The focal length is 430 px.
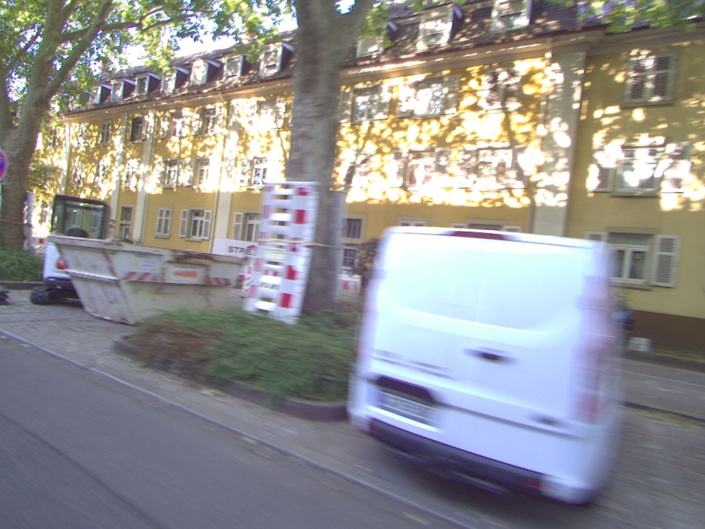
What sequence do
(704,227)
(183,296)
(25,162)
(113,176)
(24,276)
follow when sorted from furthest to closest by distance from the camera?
(113,176)
(704,227)
(25,162)
(24,276)
(183,296)

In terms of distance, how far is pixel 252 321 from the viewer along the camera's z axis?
5.47 metres

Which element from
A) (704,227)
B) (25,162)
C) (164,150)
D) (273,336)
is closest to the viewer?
(273,336)

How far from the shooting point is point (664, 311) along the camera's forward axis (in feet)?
45.4

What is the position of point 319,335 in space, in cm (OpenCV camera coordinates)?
(-40, 82, 522)

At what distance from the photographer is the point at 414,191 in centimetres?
1815

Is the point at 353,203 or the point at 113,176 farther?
the point at 113,176

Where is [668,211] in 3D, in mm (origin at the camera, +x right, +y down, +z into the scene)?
(10183, -1636, 14026)

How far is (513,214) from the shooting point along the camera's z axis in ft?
52.6

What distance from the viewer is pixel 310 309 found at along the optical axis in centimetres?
649

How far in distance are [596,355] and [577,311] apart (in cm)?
29

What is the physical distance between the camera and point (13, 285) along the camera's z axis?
10.9 metres

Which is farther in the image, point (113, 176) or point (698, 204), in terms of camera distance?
point (113, 176)

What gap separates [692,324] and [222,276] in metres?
14.0

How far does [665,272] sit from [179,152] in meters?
24.9

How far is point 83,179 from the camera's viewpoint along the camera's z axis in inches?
1264

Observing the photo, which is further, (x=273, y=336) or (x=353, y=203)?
(x=353, y=203)

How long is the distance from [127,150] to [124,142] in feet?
2.25

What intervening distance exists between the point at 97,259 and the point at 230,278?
2.91 metres

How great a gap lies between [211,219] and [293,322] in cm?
2080

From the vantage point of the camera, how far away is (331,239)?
6927 mm

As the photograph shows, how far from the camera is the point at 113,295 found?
7926 mm

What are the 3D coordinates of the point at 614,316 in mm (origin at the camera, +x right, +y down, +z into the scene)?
(1758, 339, 2916)
